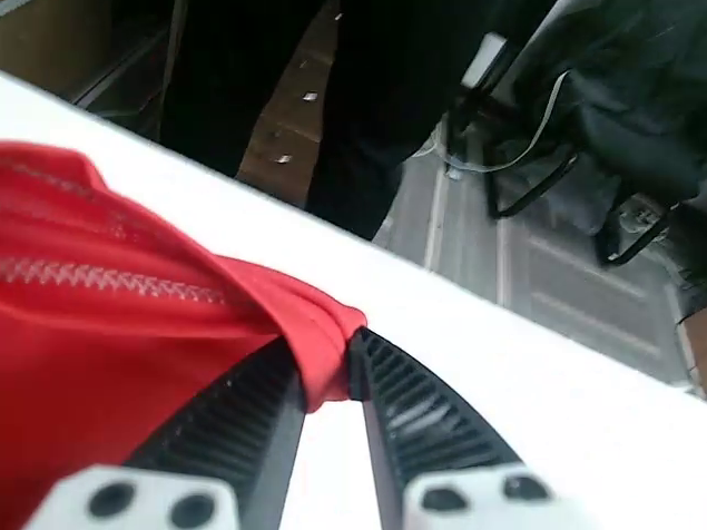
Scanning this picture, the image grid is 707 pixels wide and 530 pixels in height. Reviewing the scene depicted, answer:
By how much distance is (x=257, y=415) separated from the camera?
0.097m

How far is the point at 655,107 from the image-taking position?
1.355m

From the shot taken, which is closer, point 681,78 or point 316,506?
point 316,506

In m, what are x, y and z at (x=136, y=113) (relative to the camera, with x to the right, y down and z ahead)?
(-0.623, -0.437, 1.462)

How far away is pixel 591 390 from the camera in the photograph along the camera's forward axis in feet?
0.965

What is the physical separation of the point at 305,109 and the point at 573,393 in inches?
54.12

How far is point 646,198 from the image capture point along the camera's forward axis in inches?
61.00

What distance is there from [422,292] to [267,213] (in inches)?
3.92

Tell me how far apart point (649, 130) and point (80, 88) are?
1.583 metres

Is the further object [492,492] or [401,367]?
[401,367]

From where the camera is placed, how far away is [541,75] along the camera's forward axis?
140.8 centimetres

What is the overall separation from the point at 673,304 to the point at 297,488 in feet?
5.537

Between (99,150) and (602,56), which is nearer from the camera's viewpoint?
(99,150)

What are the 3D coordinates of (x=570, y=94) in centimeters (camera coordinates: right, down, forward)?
(56.2, -44.3, 129.4)

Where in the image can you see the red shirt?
(130, 320)

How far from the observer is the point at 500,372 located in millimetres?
277

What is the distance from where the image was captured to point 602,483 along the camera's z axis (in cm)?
25.9

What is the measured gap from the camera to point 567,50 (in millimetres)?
1359
